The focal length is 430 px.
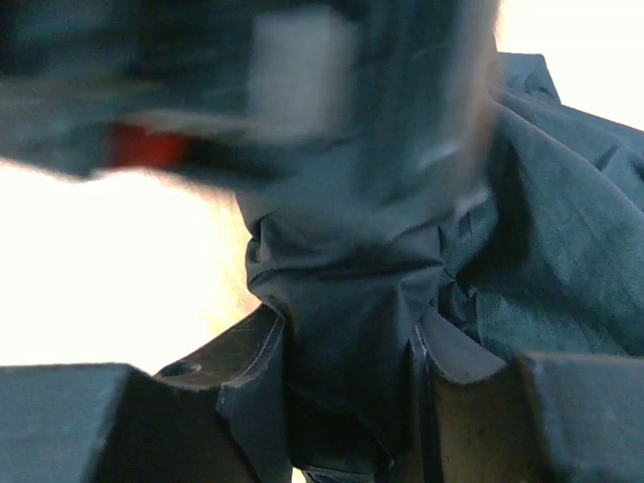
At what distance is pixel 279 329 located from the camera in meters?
0.102

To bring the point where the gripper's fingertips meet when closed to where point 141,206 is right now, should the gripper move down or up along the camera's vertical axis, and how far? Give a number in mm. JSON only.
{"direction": "up", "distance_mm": 28}

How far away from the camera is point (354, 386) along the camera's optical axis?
0.314 feet

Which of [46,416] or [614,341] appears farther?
[614,341]

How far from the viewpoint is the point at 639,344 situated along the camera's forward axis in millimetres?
131

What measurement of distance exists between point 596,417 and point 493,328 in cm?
11.7

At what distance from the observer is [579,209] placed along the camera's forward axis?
5.17 inches

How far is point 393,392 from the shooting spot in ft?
0.312

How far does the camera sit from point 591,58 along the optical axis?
16.3 centimetres

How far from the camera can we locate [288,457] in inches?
4.44

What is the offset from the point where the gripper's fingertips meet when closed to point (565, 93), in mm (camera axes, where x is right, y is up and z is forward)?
(93, 75, 13)

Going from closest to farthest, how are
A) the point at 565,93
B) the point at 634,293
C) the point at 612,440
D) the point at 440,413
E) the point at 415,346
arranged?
the point at 612,440, the point at 440,413, the point at 415,346, the point at 634,293, the point at 565,93

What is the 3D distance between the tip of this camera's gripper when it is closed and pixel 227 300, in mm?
34

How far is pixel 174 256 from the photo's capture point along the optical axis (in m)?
0.146

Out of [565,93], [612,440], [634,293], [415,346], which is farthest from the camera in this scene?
[565,93]

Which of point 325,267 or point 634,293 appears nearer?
point 325,267

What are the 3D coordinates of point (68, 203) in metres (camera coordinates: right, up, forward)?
(-0.079, 0.012, 0.139)

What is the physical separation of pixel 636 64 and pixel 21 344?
0.248 meters

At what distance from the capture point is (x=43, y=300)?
141mm

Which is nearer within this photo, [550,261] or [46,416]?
[46,416]

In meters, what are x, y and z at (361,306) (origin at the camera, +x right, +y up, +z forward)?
(0.009, -0.014, 0.092)

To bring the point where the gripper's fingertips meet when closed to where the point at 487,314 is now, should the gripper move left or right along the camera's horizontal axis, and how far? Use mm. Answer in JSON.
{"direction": "right", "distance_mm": 54}

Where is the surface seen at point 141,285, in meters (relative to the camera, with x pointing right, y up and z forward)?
(-0.059, -0.014, 0.145)

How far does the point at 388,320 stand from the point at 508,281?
0.066 m

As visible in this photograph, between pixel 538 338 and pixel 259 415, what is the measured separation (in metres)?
0.101

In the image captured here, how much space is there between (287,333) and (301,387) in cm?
1.3
